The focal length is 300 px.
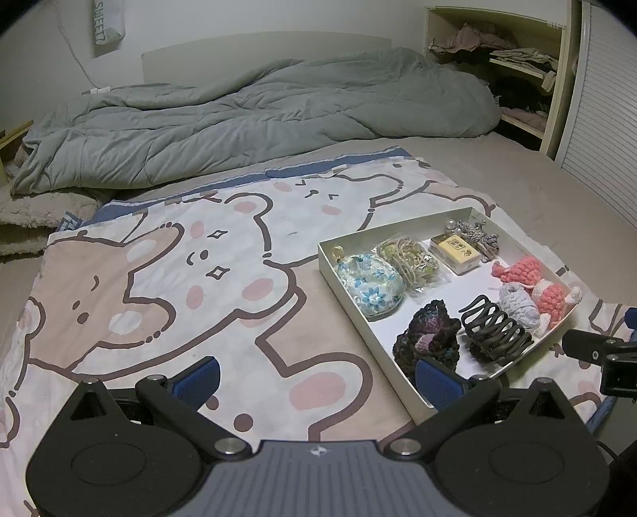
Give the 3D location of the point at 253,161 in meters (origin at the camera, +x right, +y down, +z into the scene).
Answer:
(-0.177, -0.357, 0.753)

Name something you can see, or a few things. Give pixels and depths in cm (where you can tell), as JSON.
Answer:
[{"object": "bear-print cloth", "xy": [168, 287], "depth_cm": 42.0}, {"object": "small yellow box", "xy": [458, 251], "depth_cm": 42.3}, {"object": "slatted white panel", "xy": [605, 130]}, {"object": "blue floral pouch", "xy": [370, 284], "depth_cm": 37.7}, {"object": "rumpled grey duvet", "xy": [247, 115], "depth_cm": 77.3}, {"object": "shallow white box", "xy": [358, 318], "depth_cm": 33.8}]

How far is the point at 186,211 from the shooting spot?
21.50 inches

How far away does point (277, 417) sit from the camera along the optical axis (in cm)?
28.4

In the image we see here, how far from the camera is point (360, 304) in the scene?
367mm

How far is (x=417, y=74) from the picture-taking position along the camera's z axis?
98.6 cm

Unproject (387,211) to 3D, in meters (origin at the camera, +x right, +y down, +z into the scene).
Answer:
(0.134, -0.154, 0.553)

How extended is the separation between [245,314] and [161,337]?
121mm

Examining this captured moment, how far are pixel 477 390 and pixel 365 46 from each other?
5.080ft

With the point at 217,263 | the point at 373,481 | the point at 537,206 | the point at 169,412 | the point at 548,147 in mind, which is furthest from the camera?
the point at 548,147

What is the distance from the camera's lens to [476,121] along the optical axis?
93.7 centimetres

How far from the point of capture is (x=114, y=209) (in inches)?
21.54

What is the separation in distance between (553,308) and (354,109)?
2.654ft

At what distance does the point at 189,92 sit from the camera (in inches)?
32.77

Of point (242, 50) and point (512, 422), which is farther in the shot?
point (242, 50)

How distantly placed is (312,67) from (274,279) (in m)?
0.994

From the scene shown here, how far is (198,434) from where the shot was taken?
0.212 feet

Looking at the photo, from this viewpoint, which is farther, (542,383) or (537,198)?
(537,198)
